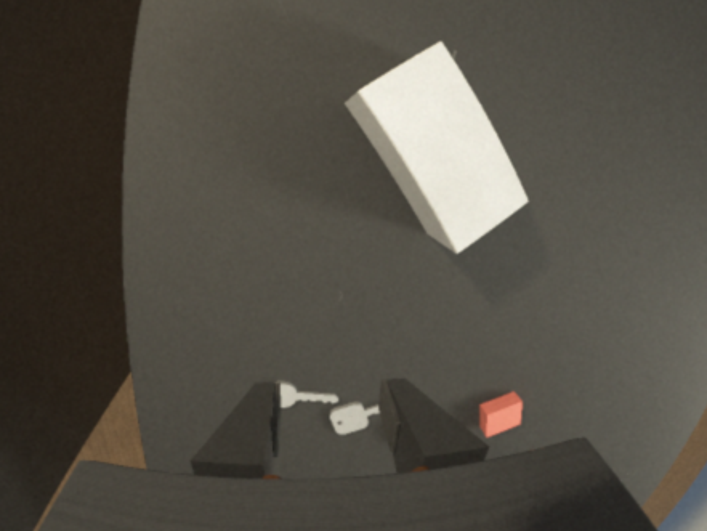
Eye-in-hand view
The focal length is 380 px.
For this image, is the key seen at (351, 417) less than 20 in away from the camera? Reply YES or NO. YES
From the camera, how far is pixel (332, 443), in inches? 11 in
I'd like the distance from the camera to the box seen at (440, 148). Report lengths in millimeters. 170 mm
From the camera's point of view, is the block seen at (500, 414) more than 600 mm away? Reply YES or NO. NO
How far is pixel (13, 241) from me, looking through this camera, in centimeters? 42 cm
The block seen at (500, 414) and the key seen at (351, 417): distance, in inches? 5 in
